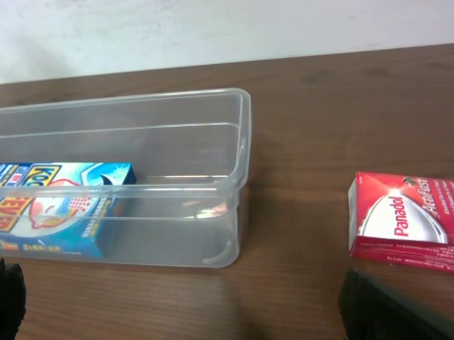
> Follow the gripper's pointing line: does it get within 4 centimetres of the container at (x=178, y=133)? (Y/N)
Y
> left or right to line up w/ the red ActiFast box at (x=421, y=225)?
right
> how far ahead of the gripper tips is the container at (x=178, y=133) along its axis
(in cm)
23.4
> How far must the jaws travel forward to reach the level of the red ActiFast box at (x=421, y=225) (cm)?
11.4
